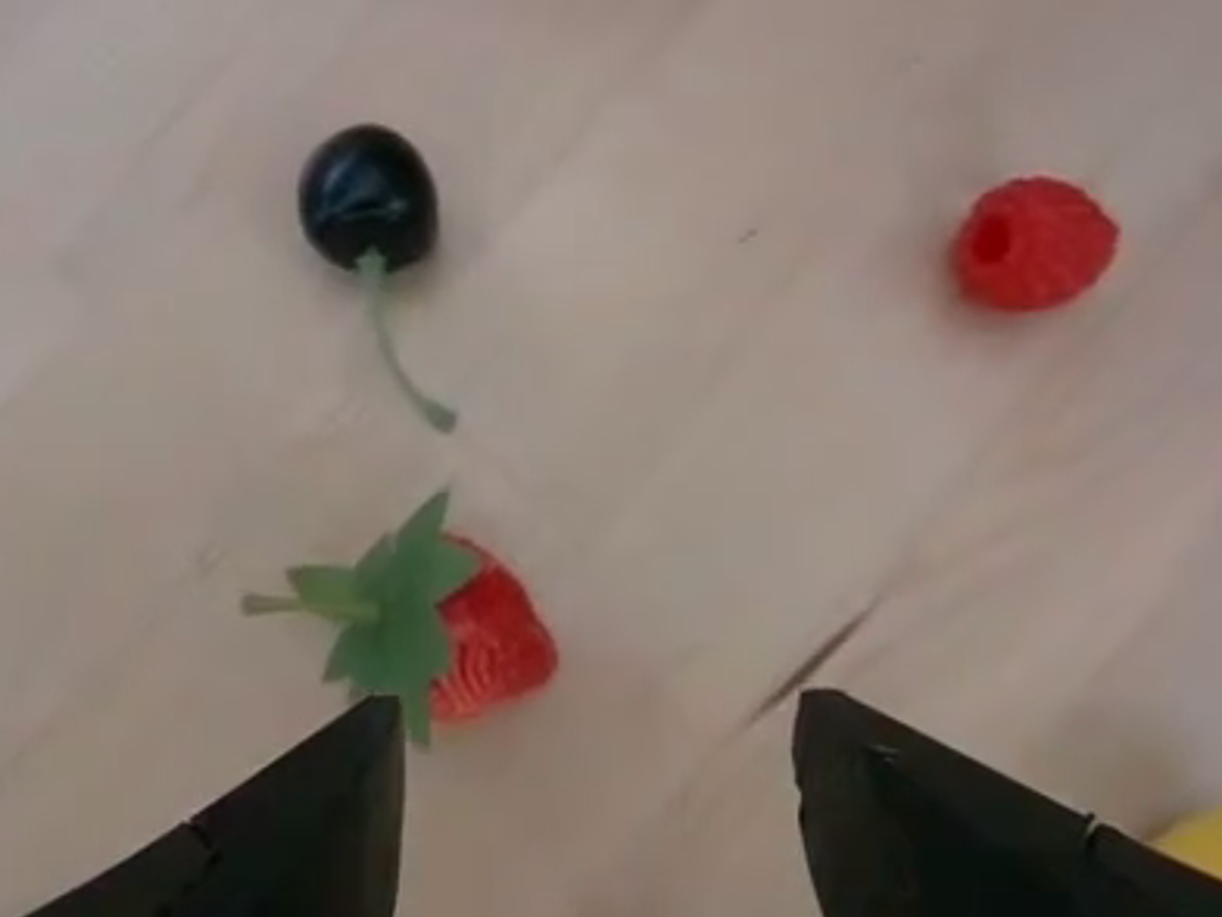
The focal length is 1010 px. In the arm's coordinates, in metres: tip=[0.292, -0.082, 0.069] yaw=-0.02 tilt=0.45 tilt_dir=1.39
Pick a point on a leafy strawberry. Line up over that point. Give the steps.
Leafy strawberry: at (469, 631)
Going straight down, the gripper lands at: (509, 710)
Gap right in the image ≈ -0.008 m
Gap up in the image ≈ 0.013 m
Image right, in the arm's axes = (cos(yaw), sin(yaw)) = (cos(-0.02), sin(-0.02)) = (1.000, -0.020)
Image up, in the arm's axes = (-sin(yaw), cos(yaw)) = (0.020, 1.000)
Move = gap right · image right + gap up · image up = -0.008 · (1.000, -0.020) + 0.013 · (0.020, 1.000) = (-0.008, 0.013) m
Target = tip + move = (0.292, -0.082) + (-0.008, 0.013) = (0.284, -0.069) m
Length of the move = √((-0.008)² + 0.013²) = 0.015 m
Lined up to begin with (within 0.02 m)? 0.015 < 0.02, so yes
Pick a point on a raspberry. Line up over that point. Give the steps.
Raspberry: at (1033, 238)
Going straight down, the gripper lands at: (509, 710)
Gap right in the image ≈ 0.090 m
Gap up in the image ≈ 0.081 m
Image right, in the arm's axes = (cos(yaw), sin(yaw)) = (cos(-0.02), sin(-0.02)) = (1.000, -0.020)
Image up, in the arm's axes = (-sin(yaw), cos(yaw)) = (0.020, 1.000)
Move = gap right · image right + gap up · image up = 0.090 · (1.000, -0.020) + 0.081 · (0.020, 1.000) = (0.092, 0.079) m
Target = tip + move = (0.292, -0.082) + (0.092, 0.079) = (0.384, -0.003) m
Length of the move = √(0.092² + 0.079²) = 0.121 m
Lined up to begin with (within 0.02 m)? 0.121 ≥ 0.02, so no
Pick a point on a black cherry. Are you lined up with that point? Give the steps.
Black cherry: at (372, 194)
Going straight down, the gripper lands at: (509, 710)
Gap right in the image ≈ -0.024 m
Gap up in the image ≈ 0.087 m
Image right, in the arm's axes = (cos(yaw), sin(yaw)) = (cos(-0.02), sin(-0.02)) = (1.000, -0.020)
Image up, in the arm's axes = (-sin(yaw), cos(yaw)) = (0.020, 1.000)
Move = gap right · image right + gap up · image up = -0.024 · (1.000, -0.020) + 0.087 · (0.020, 1.000) = (-0.022, 0.087) m
Target = tip + move = (0.292, -0.082) + (-0.022, 0.087) = (0.270, 0.005) m
Length of the move = √((-0.022)² + 0.087²) = 0.090 m
Lined up (within 0.02 m)? 0.090 ≥ 0.02, so no
